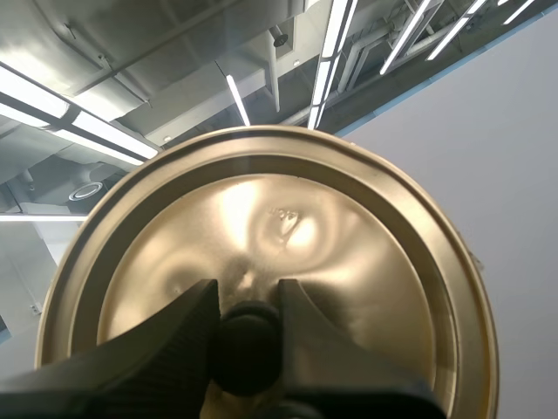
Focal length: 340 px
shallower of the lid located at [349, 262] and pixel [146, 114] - The lid located at [349, 262].
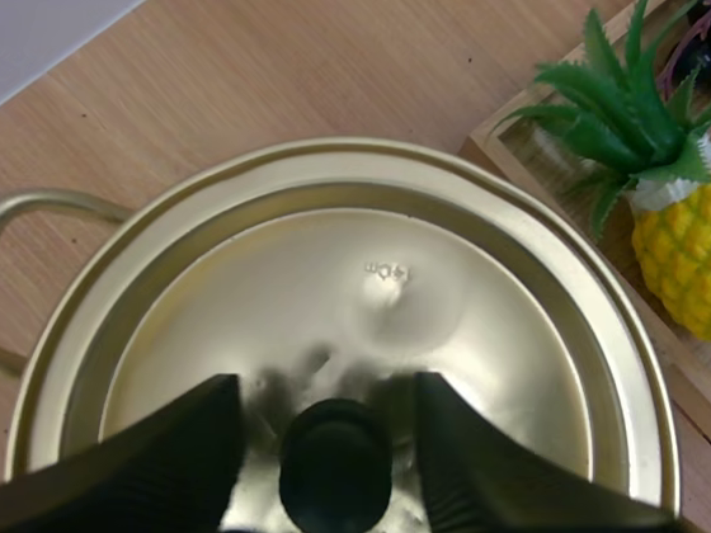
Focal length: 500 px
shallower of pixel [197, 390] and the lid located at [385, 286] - Pixel [197, 390].
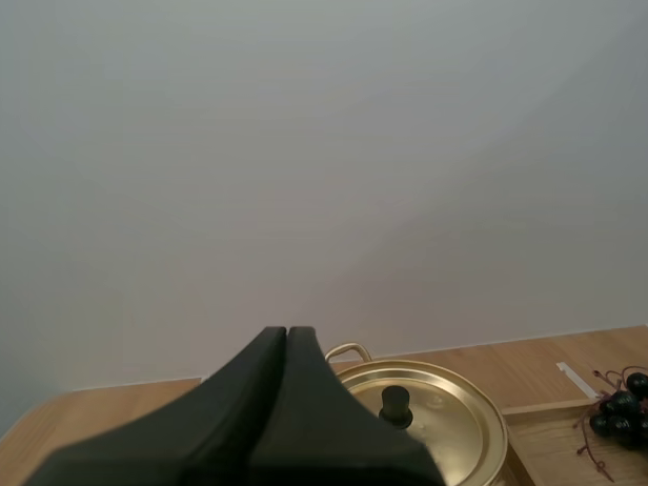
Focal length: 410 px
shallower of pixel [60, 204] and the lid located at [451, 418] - The lid located at [451, 418].
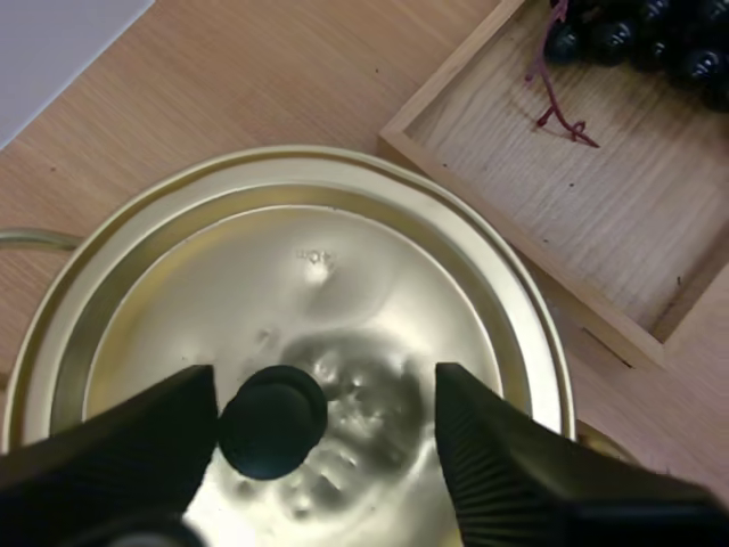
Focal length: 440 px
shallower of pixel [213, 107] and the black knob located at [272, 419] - The black knob located at [272, 419].
